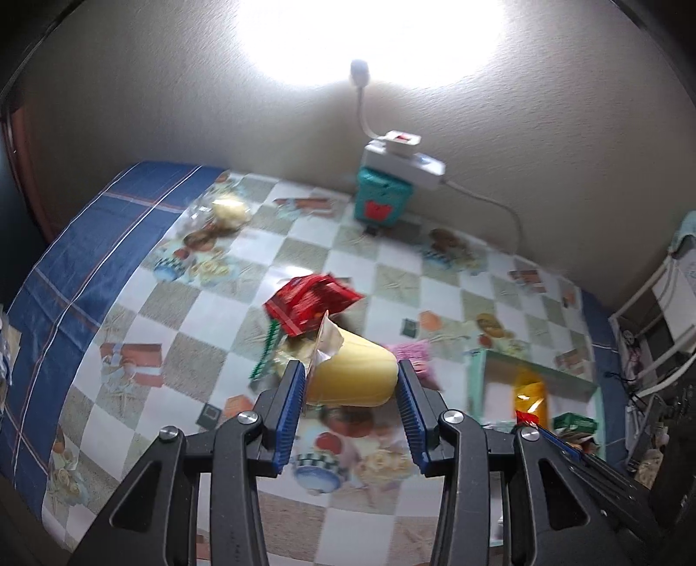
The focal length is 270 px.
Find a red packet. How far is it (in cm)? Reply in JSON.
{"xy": [311, 301], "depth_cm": 26.5}
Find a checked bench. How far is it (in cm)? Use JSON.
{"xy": [131, 314], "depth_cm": 24.2}
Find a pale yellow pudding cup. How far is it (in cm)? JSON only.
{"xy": [355, 375], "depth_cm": 9.6}
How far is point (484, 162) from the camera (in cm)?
35.1
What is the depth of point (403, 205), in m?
0.378
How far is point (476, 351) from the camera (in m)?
0.313
